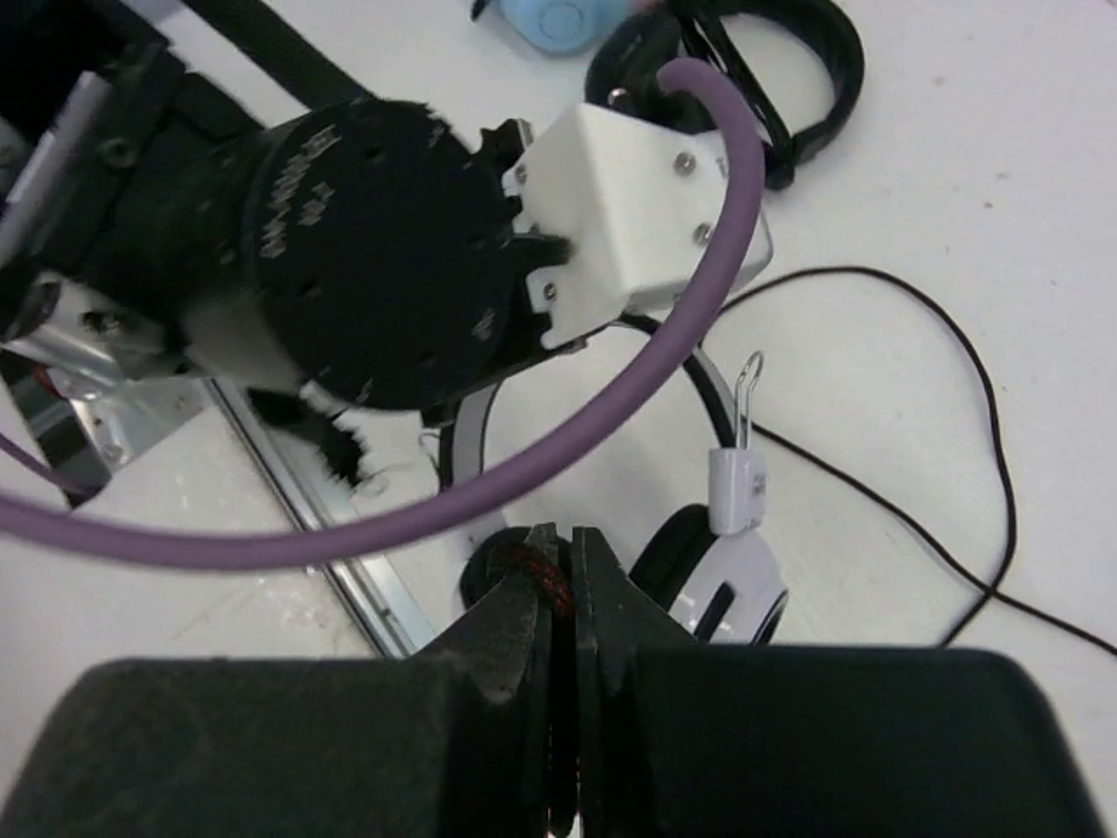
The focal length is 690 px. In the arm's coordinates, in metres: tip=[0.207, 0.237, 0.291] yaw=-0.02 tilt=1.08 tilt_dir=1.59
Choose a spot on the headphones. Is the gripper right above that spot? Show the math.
Headphones: pixel (719, 583)
Where the gripper would land: (598, 571)
Gap right in the picture ≈ 0.057 m
Gap up in the picture ≈ -0.010 m
Picture right, in the arm's axes = (cos(yaw), sin(yaw)) = (cos(-0.02), sin(-0.02)) = (1.000, -0.020)
Picture up, in the arm's axes = (-sin(yaw), cos(yaw)) = (0.020, 1.000)
Move = gap right × picture right + gap up × picture up = 0.057 × (1.000, -0.020) + (-0.010) × (0.020, 1.000) = (0.057, -0.011) m
Target = tip + move = (0.207, 0.237) + (0.057, -0.011) = (0.264, 0.226) m
Length of the move = √(0.057² + (-0.011)²) = 0.058 m
Lined up (within 0.02 m)? 0.058 ≥ 0.02, so no
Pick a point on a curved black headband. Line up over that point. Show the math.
Curved black headband: pixel (650, 39)
Where the gripper would land: (598, 571)
Gap right in the picture ≈ 0.043 m
Gap up in the picture ≈ 0.349 m
Picture right, in the arm's axes = (cos(yaw), sin(yaw)) = (cos(-0.02), sin(-0.02)) = (1.000, -0.020)
Picture up, in the arm's axes = (-sin(yaw), cos(yaw)) = (0.020, 1.000)
Move = gap right × picture right + gap up × picture up = 0.043 × (1.000, -0.020) + 0.349 × (0.020, 1.000) = (0.050, 0.348) m
Target = tip + move = (0.207, 0.237) + (0.050, 0.348) = (0.257, 0.585) m
Length of the move = √(0.050² + 0.348²) = 0.352 m
Already lined up (within 0.02 m)? 0.352 ≥ 0.02, so no
